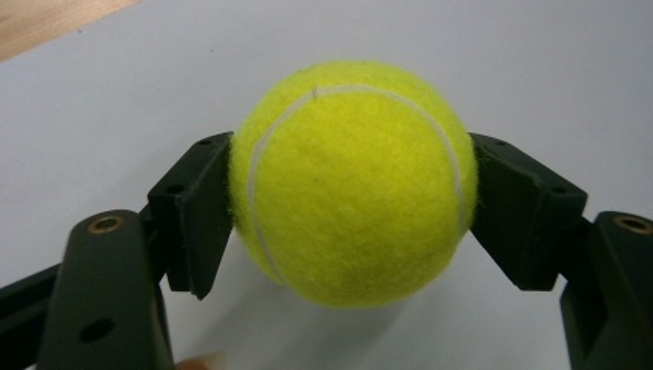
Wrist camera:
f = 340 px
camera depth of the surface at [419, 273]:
88 mm
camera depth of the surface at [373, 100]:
82 mm
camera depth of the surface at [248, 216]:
89 mm
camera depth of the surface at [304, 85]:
85 mm
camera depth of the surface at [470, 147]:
94 mm
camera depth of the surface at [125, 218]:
75 mm
